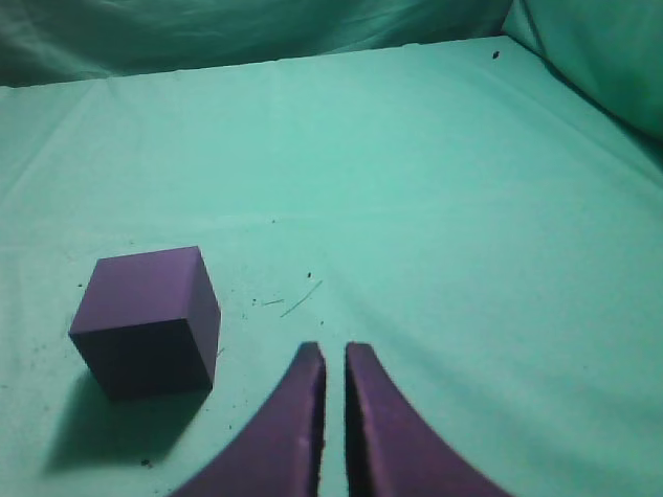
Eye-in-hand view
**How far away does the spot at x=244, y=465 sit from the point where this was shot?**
7.1 centimeters.

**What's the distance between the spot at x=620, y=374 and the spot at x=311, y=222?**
21.9 centimeters.

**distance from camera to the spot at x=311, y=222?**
38.6 centimeters.

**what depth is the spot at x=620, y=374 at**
26.2 centimeters.

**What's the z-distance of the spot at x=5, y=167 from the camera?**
50.2 centimeters.

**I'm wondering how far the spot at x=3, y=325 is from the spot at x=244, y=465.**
32.8 centimeters.

